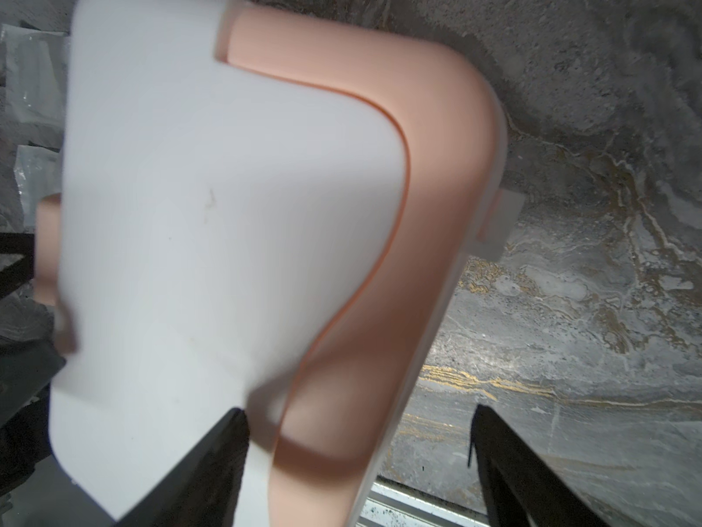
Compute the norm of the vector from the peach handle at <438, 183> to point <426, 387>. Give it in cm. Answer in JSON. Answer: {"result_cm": 20.9}
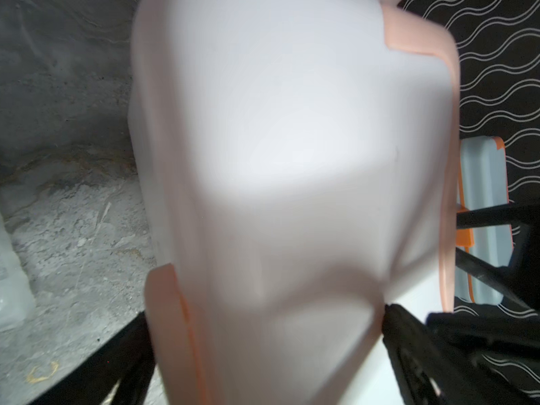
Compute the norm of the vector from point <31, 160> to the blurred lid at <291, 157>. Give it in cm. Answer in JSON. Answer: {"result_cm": 18.4}
